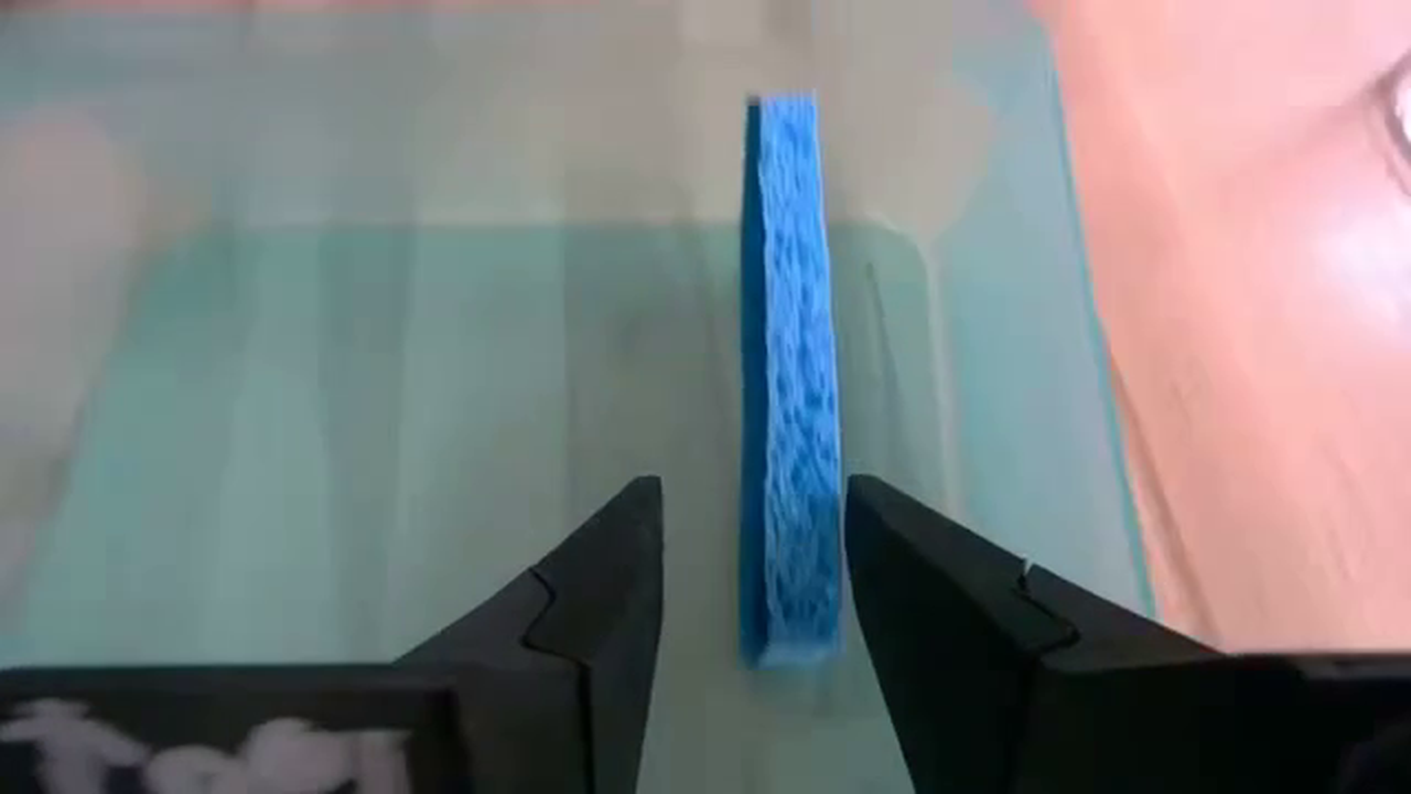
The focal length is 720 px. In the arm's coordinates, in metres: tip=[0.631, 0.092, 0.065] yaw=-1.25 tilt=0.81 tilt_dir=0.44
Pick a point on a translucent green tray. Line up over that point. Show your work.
Translucent green tray: at (331, 420)
Spot straight below the gripper: (771, 513)
Error right in the image ≈ -0.119 m
Error up in the image ≈ 0.045 m
Image right, in the arm's axes = (cos(yaw), sin(yaw)) = (cos(-1.25), sin(-1.25)) = (0.315, -0.949)
Image up, in the arm's axes = (-sin(yaw), cos(yaw)) = (0.949, 0.315)
Move = error right × image right + error up × image up = -0.119 × (0.315, -0.949) + 0.045 × (0.949, 0.315) = (0.005, 0.127) m
New position = tip + move = (0.631, 0.092) + (0.005, 0.127) = (0.636, 0.219) m
Distance to move = √(0.005² + 0.127²) = 0.127 m
Lined up before moving (within 0.02 m)? 0.127 ≥ 0.02, so no
